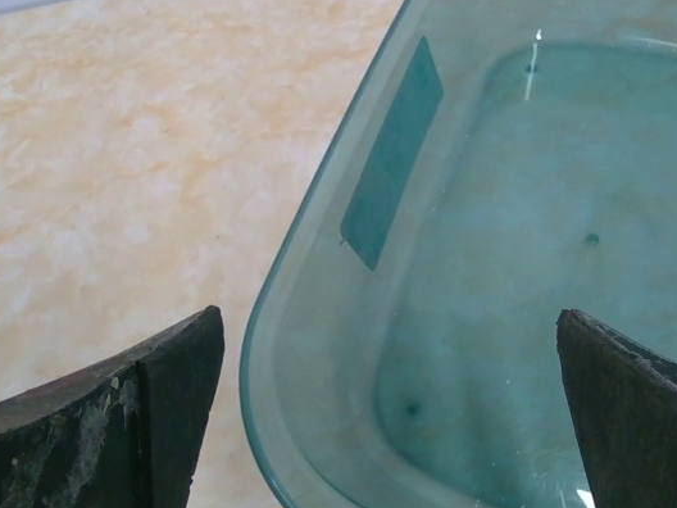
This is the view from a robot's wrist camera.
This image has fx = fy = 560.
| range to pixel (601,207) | 0.302 metres |
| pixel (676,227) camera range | 0.286 metres |
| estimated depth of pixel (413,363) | 0.290 metres |
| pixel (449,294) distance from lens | 0.303 metres |
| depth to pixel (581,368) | 0.125 metres |
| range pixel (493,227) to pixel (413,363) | 0.091 metres |
